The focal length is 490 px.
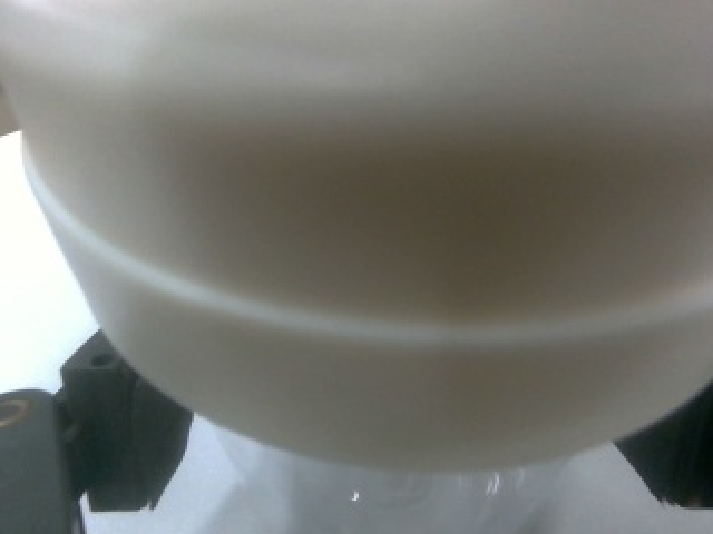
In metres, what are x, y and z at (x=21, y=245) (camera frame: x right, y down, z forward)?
(-0.139, -0.009, 0.195)

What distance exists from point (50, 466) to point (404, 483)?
74 millimetres

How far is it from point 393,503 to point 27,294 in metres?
0.154

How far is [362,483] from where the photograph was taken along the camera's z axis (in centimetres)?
10.7

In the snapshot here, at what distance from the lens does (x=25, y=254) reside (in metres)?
0.191

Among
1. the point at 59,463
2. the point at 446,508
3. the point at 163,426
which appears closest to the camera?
the point at 59,463

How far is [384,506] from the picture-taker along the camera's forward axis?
0.332 feet

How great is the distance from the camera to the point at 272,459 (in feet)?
0.368

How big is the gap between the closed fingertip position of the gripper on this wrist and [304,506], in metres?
0.048

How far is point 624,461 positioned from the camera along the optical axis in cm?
12.7

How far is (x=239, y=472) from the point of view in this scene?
11.2 centimetres

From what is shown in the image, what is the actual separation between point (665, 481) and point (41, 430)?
9.3cm

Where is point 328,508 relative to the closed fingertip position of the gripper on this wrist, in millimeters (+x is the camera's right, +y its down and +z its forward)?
(-12, 43, -13)

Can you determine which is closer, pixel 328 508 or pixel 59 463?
pixel 59 463

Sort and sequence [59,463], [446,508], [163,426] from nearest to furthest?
[59,463] < [163,426] < [446,508]

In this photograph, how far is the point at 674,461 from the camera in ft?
0.256

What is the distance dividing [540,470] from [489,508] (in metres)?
0.033

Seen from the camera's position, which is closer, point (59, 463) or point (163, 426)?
point (59, 463)

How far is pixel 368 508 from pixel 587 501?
0.058 meters

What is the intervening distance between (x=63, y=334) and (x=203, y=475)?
0.079 metres

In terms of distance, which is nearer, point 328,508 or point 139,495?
point 139,495

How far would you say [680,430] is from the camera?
7.6cm

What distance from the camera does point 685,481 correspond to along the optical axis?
0.253ft

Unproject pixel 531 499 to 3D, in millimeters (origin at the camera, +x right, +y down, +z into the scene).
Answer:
(43, 58, 121)

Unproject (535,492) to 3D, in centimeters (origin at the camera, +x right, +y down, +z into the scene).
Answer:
(4.5, 5.7, 12.2)
